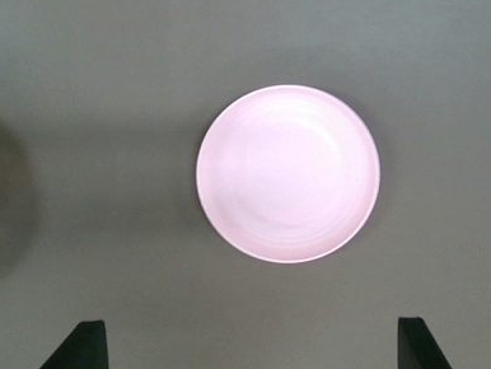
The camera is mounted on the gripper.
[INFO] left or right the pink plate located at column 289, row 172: right
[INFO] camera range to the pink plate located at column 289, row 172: 54.9 centimetres
